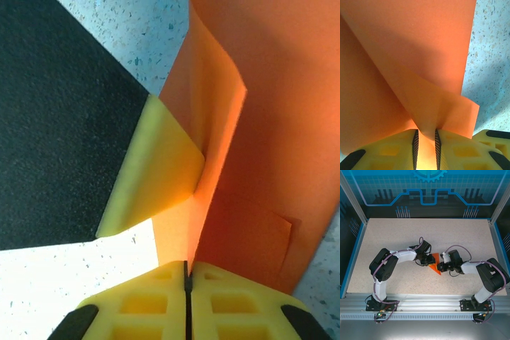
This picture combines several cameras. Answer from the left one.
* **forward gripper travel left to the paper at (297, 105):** 3 cm
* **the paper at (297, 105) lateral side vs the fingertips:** right
